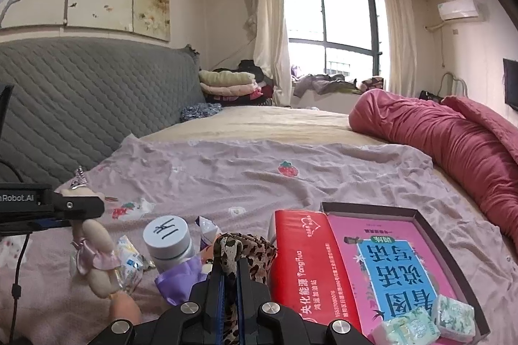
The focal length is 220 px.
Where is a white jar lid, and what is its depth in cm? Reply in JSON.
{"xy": [166, 235], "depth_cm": 21.9}
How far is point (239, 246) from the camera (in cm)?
12.7
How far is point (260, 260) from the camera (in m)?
0.14
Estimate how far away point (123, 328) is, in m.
0.06
